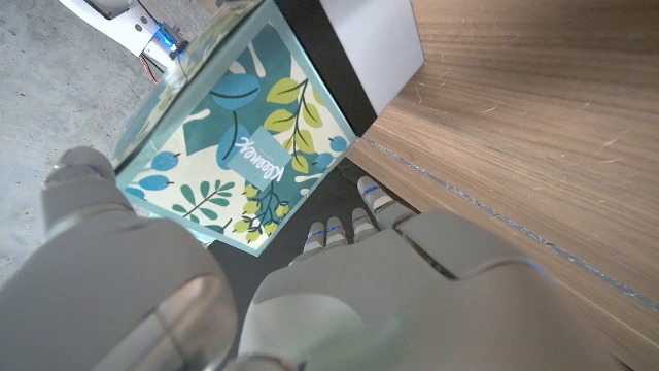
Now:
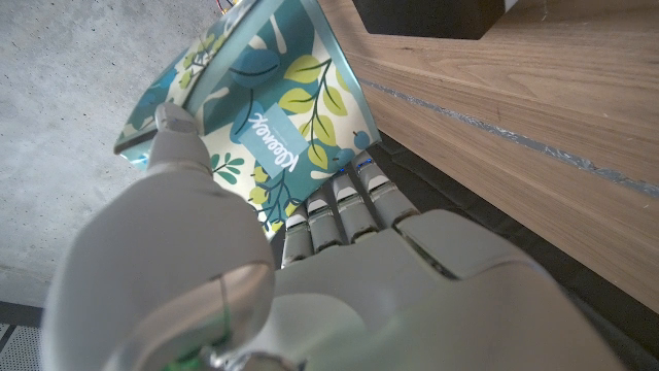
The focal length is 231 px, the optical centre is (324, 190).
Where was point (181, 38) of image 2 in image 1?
[108, 63]
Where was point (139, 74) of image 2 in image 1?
[58, 104]
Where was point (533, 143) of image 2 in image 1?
[438, 180]
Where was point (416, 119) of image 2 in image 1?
[355, 144]
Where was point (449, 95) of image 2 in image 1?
[374, 133]
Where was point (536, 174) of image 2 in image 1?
[446, 201]
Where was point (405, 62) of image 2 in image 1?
hidden
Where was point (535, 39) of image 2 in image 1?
[419, 113]
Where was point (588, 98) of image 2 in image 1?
[461, 159]
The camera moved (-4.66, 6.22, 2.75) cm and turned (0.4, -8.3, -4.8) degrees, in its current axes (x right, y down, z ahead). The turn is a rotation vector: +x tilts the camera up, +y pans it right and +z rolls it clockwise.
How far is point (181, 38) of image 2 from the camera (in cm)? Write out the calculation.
In image 1: (108, 63)
Lens distortion: small, but non-square pixels can throw off triangulation
Depth ≈ 77.0 cm
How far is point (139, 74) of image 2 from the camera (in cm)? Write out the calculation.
In image 1: (58, 104)
Lens distortion: small, but non-square pixels can throw off triangulation
Depth ≈ 77.8 cm
